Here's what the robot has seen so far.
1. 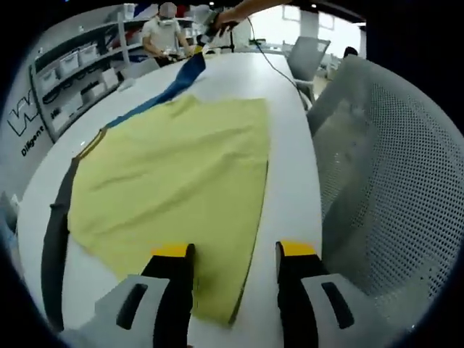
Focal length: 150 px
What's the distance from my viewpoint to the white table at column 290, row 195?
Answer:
approx. 15.3 cm
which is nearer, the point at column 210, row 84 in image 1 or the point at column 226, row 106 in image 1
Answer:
the point at column 226, row 106 in image 1
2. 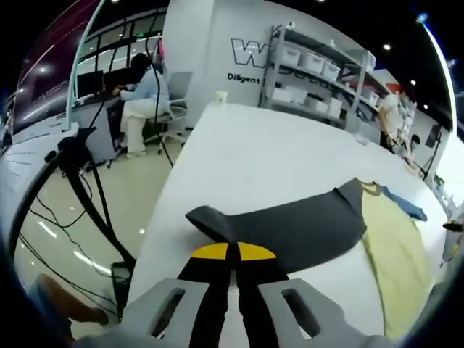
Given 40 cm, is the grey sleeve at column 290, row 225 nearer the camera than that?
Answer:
yes
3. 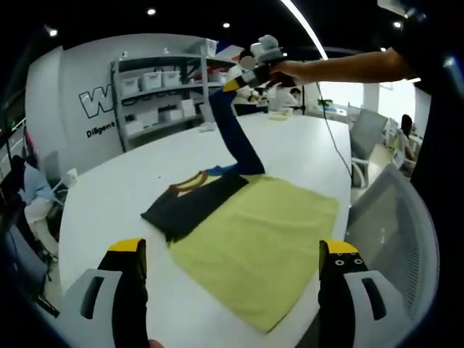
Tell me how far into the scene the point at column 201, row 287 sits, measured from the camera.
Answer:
approx. 19.5 cm
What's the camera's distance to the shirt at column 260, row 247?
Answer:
approx. 26.3 cm
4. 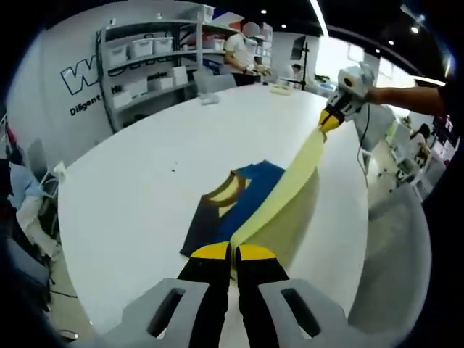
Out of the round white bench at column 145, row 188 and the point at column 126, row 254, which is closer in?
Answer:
the point at column 126, row 254
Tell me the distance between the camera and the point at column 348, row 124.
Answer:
approx. 85.3 cm
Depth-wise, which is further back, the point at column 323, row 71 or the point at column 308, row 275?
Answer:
the point at column 323, row 71
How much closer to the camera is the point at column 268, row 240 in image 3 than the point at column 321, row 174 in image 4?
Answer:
17.1 cm
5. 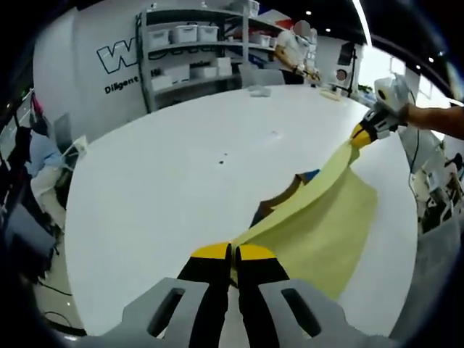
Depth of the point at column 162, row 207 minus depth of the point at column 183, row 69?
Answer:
approx. -143.1 cm
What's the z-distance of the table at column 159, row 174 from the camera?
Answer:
approx. 33.6 cm
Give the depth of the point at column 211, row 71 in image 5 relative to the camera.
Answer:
approx. 186.0 cm
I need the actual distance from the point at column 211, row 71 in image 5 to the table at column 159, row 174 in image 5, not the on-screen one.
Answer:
approx. 212.2 cm
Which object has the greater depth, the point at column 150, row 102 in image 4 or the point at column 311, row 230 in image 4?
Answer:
the point at column 150, row 102 in image 4
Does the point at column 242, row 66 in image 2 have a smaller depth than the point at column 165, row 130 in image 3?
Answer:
yes
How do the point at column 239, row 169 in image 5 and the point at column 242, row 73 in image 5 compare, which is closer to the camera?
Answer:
the point at column 239, row 169 in image 5
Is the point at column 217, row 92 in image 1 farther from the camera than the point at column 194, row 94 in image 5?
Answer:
no
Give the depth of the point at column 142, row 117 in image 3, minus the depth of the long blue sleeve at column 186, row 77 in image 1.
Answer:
149.5 cm
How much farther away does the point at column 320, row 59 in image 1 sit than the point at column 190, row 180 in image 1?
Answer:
approx. 46.2 cm
